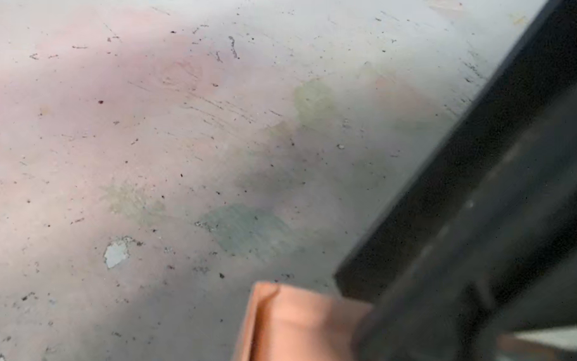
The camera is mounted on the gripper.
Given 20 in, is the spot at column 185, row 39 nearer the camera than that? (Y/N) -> Y
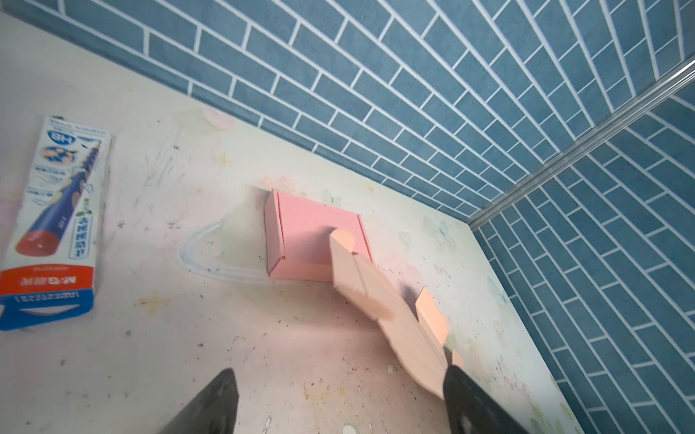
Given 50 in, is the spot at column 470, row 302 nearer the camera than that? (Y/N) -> Y
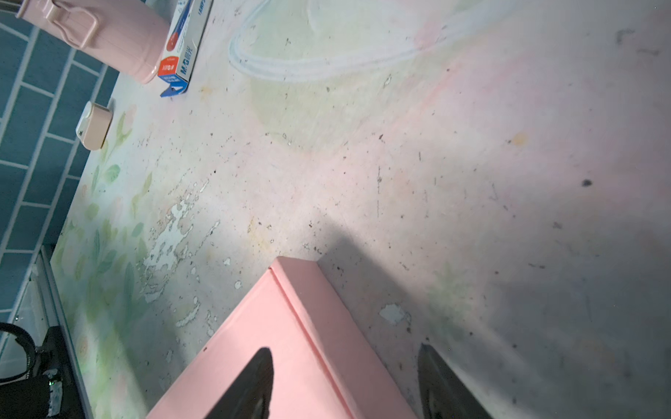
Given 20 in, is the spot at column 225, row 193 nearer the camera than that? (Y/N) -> Y
